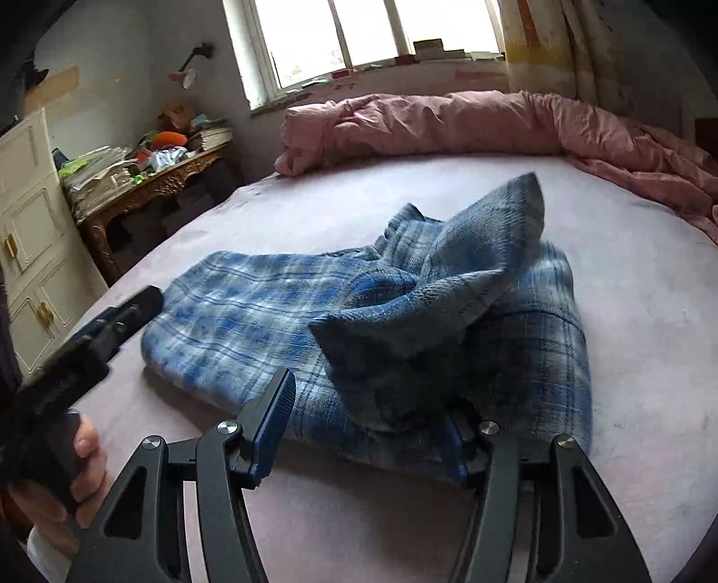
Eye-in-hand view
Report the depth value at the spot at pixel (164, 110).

approximately 961mm

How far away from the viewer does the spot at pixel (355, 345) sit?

approximately 101mm

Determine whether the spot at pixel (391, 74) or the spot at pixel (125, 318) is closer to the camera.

the spot at pixel (125, 318)

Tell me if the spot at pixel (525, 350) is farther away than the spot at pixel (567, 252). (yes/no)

no

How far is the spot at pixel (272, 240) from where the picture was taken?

approximately 427mm

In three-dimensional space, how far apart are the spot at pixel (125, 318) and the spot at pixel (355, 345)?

approximately 118mm

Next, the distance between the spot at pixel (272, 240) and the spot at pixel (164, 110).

approximately 1455mm

